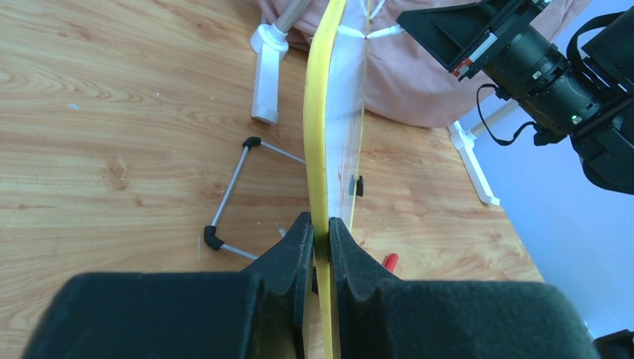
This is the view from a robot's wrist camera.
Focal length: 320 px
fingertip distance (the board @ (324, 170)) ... 4.8 cm
